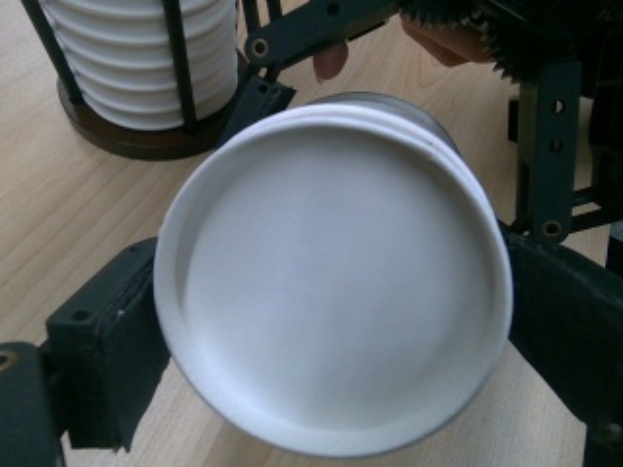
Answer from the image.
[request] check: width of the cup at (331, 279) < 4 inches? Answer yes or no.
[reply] Yes
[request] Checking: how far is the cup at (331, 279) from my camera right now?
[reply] 0.07 metres
